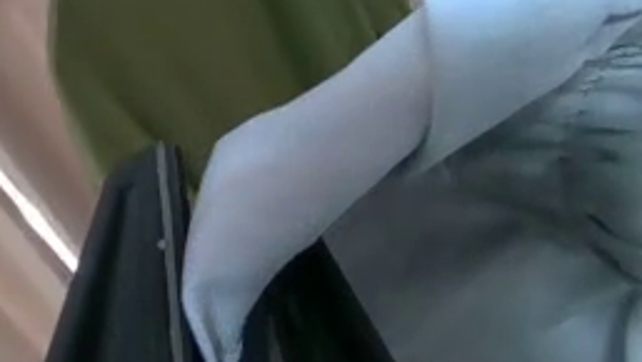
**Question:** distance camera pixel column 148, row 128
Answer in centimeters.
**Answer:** Approximately 46.4 cm

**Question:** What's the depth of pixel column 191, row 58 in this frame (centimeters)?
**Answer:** Approximately 50.5 cm

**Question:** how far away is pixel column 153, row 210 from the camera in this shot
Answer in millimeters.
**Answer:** Approximately 106 mm

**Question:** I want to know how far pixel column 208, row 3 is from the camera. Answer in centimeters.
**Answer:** Approximately 53.1 cm

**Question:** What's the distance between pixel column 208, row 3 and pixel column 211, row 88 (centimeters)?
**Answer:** Approximately 5.6 cm

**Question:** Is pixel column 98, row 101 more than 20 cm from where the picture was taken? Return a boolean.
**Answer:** True

